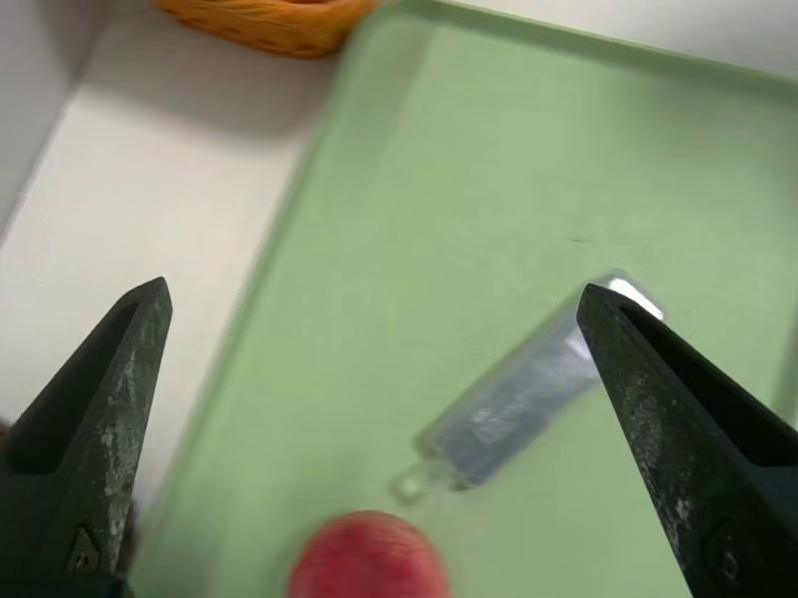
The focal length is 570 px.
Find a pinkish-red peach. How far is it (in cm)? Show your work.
Position in the image: (369, 566)
Edge pixels: (292, 565), (444, 565)
Size in pixels = 444 - 292 = 152 px
True size ~ 6.3 cm
Distance from the camera = focal length * true size / size in pixels = 570 * 6.3 / 152 = 23.6 cm
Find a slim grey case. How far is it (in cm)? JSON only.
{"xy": [516, 413], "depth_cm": 27.0}
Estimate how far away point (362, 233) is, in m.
0.31
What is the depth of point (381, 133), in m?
0.32
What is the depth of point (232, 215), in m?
0.33
